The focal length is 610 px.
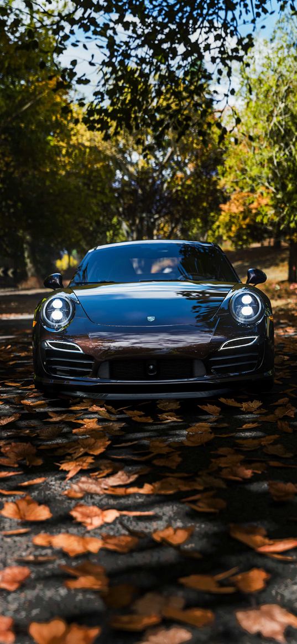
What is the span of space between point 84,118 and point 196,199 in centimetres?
2759

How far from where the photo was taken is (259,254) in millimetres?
45312

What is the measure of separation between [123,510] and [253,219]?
93.8ft

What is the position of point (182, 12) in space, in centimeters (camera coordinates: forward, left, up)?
(852, -47, 431)

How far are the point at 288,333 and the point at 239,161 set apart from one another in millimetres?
13344

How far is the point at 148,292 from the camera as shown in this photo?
4.90 metres

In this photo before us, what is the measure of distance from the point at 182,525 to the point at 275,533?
366 mm

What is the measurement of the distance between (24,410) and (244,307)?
185 cm

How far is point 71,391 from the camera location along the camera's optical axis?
14.9ft

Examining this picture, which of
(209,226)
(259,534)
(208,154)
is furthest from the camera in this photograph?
(209,226)

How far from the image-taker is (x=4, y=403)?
502 centimetres

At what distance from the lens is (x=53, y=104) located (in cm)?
2047

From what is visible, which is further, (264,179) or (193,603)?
(264,179)

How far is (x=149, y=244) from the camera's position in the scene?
619cm

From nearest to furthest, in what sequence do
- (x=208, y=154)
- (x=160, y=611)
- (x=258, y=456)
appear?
1. (x=160, y=611)
2. (x=258, y=456)
3. (x=208, y=154)

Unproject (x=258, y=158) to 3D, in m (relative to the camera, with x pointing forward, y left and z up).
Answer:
(20.42, -3.67, 5.45)

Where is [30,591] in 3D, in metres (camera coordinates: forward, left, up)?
(1.96, 0.38, -0.86)

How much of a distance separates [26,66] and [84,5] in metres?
5.98

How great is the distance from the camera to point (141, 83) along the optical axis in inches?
386

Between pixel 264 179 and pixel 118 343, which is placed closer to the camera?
pixel 118 343

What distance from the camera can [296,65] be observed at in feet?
63.6

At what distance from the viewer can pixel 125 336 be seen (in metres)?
4.39
